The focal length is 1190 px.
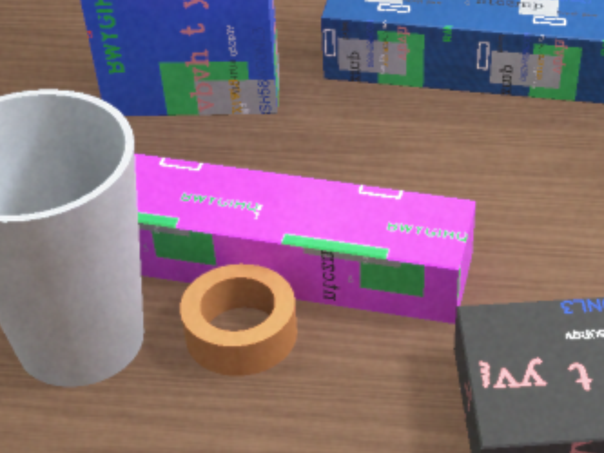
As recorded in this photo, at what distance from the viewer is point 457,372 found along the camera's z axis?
497 mm

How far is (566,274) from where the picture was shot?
0.539 meters

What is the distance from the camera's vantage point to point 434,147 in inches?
24.08

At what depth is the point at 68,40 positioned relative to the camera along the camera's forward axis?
698 mm

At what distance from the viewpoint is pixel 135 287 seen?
0.492 meters

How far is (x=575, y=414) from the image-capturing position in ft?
1.456

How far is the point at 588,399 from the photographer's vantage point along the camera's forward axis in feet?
1.472

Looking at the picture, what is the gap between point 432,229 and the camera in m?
0.515

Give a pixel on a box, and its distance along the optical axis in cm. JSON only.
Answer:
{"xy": [307, 236], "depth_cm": 51.5}
